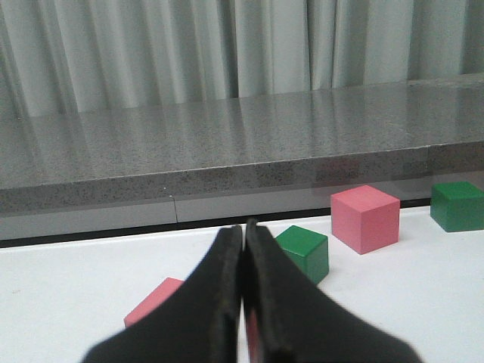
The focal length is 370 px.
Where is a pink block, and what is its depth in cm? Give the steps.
Location: (365, 213)
Opposite edges: (365, 185), (365, 252)
Span in the image = 252 - 185 = 67 px
True span ≈ 8.7 cm
Distance = focal length × true span / span in the image = 370 × 8.7 / 67 = 48.0 cm
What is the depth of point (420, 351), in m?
0.321
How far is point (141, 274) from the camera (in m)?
0.470
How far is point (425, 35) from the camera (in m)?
1.173
